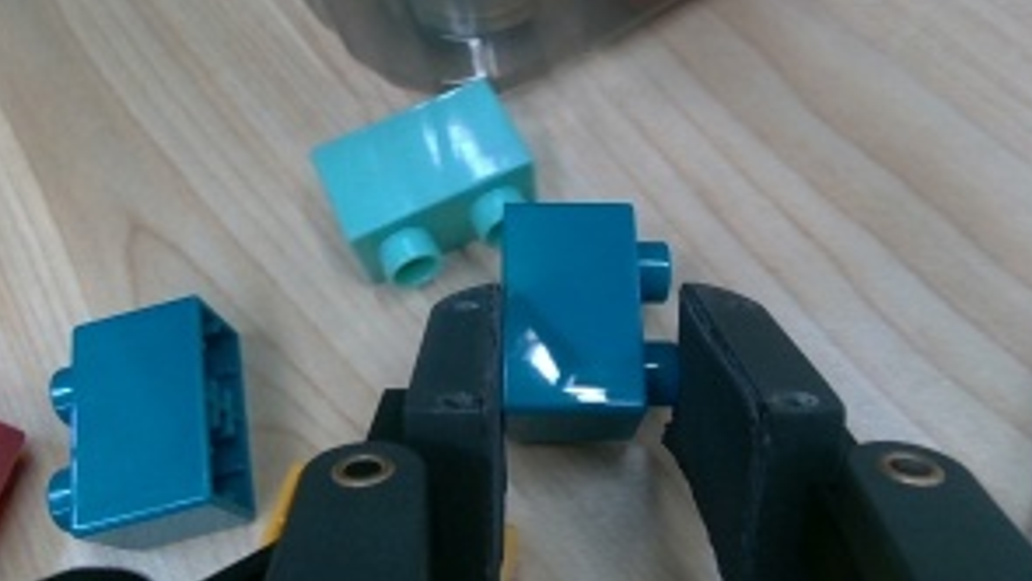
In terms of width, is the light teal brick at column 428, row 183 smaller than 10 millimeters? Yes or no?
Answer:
no
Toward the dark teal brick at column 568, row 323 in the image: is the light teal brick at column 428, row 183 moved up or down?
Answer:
down
